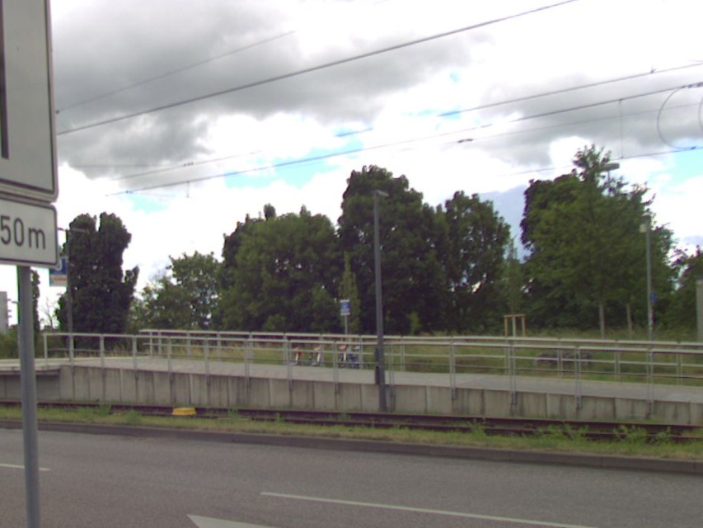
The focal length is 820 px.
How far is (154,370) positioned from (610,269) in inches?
705

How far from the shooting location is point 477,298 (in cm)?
4804

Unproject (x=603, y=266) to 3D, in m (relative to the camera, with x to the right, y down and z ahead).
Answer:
(8.81, 0.18, 32.33)

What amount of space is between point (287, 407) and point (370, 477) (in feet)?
34.8

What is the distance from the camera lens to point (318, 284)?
44.6m

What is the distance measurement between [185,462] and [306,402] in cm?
926

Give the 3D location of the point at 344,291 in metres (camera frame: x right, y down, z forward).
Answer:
(-0.45, 1.44, 44.47)

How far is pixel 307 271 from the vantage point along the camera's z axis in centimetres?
4483

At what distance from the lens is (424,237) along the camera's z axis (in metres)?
46.1

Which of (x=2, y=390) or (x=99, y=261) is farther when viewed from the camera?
(x=99, y=261)

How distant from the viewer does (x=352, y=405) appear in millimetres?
18720

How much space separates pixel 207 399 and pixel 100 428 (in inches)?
288

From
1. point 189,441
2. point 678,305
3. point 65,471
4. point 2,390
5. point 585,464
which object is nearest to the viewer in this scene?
point 65,471

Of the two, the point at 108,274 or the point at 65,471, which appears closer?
the point at 65,471

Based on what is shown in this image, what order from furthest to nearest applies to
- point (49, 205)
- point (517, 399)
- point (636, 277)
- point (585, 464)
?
point (636, 277) > point (517, 399) > point (585, 464) > point (49, 205)

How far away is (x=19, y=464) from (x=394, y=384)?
9972mm

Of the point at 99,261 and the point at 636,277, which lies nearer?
the point at 636,277

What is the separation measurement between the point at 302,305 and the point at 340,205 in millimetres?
7501

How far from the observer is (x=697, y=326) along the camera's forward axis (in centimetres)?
4037

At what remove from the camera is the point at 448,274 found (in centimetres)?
4757

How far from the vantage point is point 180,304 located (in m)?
42.7

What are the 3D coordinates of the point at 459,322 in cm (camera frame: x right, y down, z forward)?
(575, 322, 4763)

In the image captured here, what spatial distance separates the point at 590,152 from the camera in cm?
3353
